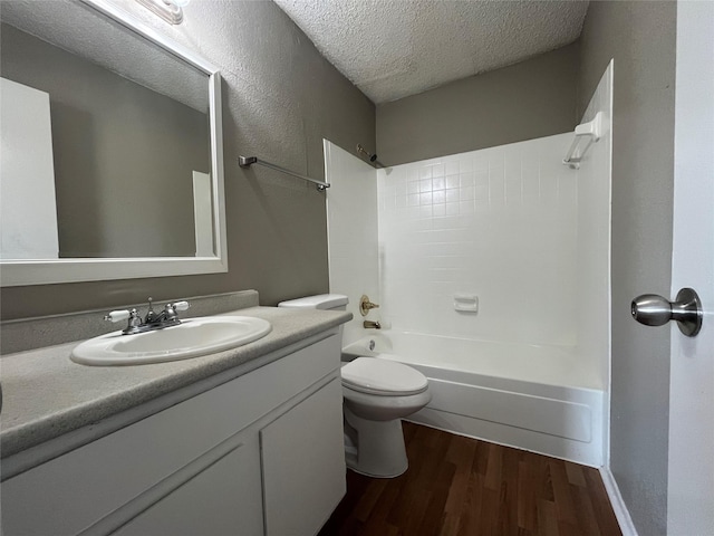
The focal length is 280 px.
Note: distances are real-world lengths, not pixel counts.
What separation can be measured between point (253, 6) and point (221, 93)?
555mm

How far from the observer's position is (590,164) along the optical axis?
1.58 metres

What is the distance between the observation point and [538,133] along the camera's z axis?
2027 millimetres

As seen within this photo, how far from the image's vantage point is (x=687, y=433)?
0.42 meters

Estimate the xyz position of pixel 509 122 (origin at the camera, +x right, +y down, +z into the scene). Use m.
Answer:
(1.13, -1.08, 2.10)

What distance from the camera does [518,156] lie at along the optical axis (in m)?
2.09

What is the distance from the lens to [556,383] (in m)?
1.48

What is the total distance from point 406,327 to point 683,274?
2.16 m

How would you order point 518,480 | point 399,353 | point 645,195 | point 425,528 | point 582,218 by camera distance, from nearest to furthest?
point 645,195
point 425,528
point 518,480
point 582,218
point 399,353

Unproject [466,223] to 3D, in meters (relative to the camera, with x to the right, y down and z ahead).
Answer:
(0.88, -0.35, 2.27)

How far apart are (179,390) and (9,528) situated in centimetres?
24

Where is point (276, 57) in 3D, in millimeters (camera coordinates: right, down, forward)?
(-446, -1159, 1562)

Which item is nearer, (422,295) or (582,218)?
(582,218)

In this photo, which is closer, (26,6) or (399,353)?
(26,6)

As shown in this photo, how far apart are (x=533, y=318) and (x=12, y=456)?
2452 mm

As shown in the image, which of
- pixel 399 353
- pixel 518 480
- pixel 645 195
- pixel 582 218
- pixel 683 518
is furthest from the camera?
pixel 399 353

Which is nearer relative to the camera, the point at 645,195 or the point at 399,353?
the point at 645,195

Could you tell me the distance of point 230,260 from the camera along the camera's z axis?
4.30 feet

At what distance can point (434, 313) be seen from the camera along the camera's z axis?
242cm

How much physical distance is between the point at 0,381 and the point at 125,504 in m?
0.34

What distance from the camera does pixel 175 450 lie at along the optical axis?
1.88 ft

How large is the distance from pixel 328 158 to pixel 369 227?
726mm

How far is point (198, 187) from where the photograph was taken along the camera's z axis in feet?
3.92
